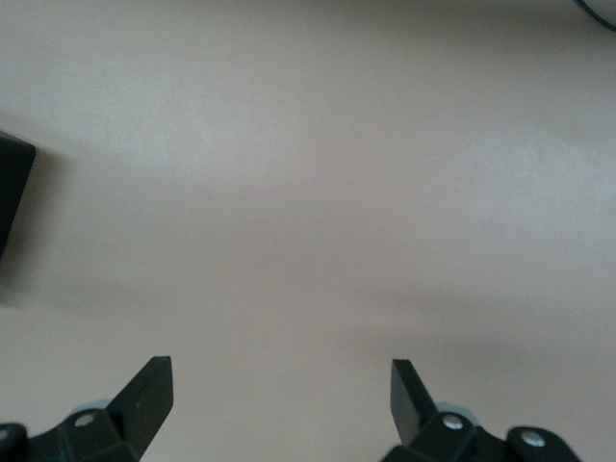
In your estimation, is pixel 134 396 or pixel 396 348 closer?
pixel 134 396

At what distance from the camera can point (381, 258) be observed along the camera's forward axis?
0.55 m

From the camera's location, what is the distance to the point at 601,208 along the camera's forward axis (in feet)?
1.78

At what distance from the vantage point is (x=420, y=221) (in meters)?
0.55

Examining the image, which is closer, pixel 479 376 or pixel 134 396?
pixel 134 396

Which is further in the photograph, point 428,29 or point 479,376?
point 479,376

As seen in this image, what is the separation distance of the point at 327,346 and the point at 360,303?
83 mm

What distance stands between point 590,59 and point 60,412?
0.95m

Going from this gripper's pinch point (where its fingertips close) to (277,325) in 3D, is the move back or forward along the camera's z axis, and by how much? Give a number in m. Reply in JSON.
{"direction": "forward", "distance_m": 0.399}

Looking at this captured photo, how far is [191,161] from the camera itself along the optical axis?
21.50 inches

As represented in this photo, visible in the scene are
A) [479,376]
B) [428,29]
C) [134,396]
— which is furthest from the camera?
[479,376]

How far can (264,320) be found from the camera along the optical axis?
1.844ft

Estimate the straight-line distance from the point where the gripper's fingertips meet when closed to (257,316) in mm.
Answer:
409

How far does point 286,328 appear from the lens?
0.56 metres

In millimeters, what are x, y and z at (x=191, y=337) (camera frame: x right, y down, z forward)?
(-182, 160, 566)

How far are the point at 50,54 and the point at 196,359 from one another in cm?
49.9

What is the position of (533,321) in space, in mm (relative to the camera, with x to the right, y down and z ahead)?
(336, 135, 556)

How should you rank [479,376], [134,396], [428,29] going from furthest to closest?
[479,376] → [428,29] → [134,396]

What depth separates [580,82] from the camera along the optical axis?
52.8 cm

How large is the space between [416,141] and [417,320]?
264 millimetres

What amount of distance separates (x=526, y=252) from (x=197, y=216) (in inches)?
19.28

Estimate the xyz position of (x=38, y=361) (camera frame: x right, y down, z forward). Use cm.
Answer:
(-42.2, 20.0, 57.3)

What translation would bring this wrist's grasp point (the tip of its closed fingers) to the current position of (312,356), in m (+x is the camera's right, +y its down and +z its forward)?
(0.014, 0.129, 0.401)

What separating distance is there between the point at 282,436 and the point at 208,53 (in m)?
0.59

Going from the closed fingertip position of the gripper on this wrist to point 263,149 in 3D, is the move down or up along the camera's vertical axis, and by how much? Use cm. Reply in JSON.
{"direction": "up", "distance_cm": 18.0}

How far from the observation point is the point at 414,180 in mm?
543

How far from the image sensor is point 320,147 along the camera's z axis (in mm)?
542
